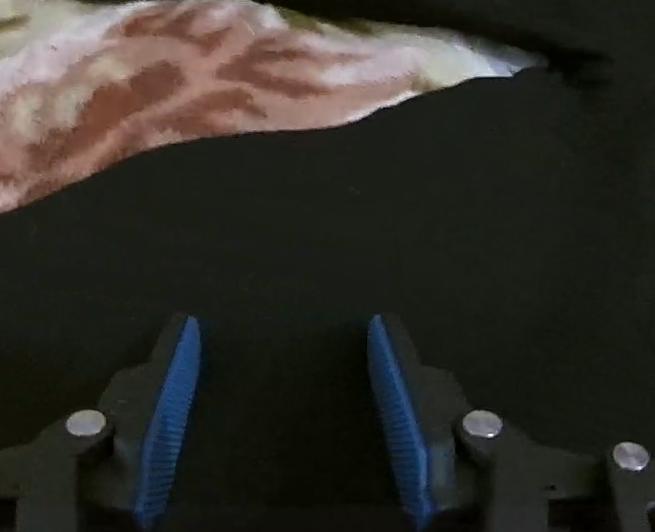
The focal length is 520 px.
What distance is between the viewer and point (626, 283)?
0.143 m

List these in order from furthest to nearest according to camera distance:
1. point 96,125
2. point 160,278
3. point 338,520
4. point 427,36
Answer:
point 427,36 → point 96,125 → point 160,278 → point 338,520

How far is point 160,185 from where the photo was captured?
0.481 feet

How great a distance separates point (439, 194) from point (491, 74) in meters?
0.089

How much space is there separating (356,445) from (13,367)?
0.085 metres

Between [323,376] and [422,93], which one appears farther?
[422,93]

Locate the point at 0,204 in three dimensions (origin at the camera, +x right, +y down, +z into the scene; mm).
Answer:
(-117, -19, 157)

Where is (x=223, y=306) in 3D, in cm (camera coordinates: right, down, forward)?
(-2.6, 1.0, 12.8)

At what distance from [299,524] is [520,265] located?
0.303 feet

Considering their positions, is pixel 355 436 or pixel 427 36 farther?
pixel 427 36

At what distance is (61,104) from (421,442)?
0.613 feet

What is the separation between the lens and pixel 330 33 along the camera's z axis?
0.750 feet

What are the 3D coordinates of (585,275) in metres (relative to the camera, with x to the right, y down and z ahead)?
(0.079, 0.005, 0.143)

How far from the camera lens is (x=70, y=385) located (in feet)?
0.361

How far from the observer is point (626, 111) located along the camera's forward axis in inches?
7.46

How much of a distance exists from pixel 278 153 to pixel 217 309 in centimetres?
5.8

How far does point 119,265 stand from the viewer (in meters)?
0.130

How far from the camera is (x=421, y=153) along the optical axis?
0.542ft

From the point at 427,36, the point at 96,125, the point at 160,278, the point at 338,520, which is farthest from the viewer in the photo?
the point at 427,36

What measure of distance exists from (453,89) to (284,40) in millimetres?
79

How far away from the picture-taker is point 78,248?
0.431ft

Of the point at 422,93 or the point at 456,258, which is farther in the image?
the point at 422,93

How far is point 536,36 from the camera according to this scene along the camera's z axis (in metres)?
0.209
